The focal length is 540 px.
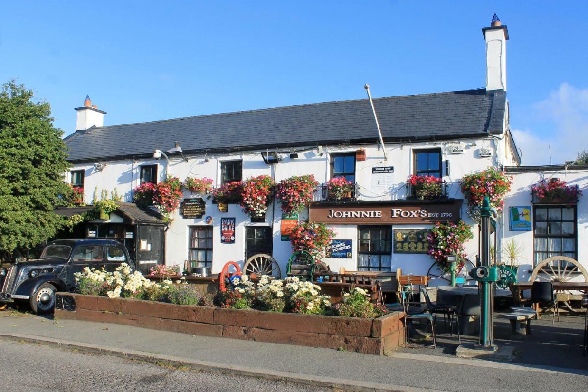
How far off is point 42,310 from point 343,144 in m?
9.52

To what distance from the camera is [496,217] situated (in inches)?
570

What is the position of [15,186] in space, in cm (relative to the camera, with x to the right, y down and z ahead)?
(-844, -29, 1636)

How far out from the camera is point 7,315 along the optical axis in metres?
12.5

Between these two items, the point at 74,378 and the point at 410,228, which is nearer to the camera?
the point at 74,378

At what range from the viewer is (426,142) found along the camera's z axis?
15832 mm

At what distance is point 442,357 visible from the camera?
326 inches

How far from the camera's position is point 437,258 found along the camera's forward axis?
14.9 meters

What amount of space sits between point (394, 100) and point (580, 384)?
1293 cm

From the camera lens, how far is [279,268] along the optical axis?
17006 millimetres

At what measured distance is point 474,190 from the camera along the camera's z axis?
14.4 m

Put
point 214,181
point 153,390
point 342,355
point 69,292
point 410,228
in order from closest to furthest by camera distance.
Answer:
point 153,390 < point 342,355 < point 69,292 < point 410,228 < point 214,181

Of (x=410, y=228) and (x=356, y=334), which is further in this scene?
(x=410, y=228)

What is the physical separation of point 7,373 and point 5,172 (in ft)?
33.5

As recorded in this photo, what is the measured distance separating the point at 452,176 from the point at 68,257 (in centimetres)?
1059

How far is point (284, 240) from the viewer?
17.1m

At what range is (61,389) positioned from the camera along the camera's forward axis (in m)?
6.62

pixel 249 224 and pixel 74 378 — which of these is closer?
pixel 74 378

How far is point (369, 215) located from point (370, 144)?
2196mm

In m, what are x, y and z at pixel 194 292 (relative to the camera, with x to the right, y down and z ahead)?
(-1.97, 1.91, 10.64)

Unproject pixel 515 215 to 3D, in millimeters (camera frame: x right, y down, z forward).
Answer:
(5919, 508, 14480)

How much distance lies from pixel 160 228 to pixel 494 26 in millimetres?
12570

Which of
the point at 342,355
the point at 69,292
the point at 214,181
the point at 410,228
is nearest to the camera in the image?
the point at 342,355
